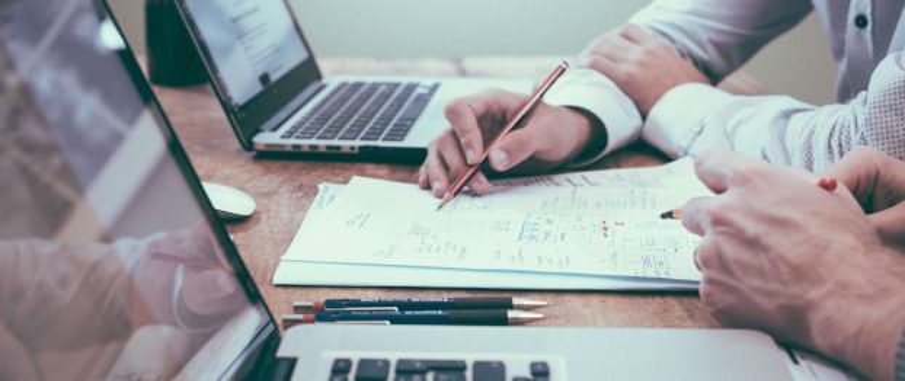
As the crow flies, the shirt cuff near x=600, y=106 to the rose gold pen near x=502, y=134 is 115 mm.
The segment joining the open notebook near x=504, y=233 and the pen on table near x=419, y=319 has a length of 111 mm.
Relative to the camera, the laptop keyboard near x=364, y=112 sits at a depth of 903 mm.
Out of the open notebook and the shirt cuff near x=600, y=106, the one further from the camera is the shirt cuff.
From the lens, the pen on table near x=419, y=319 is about 585 mm away.
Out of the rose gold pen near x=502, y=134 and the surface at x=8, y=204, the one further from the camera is the rose gold pen near x=502, y=134.
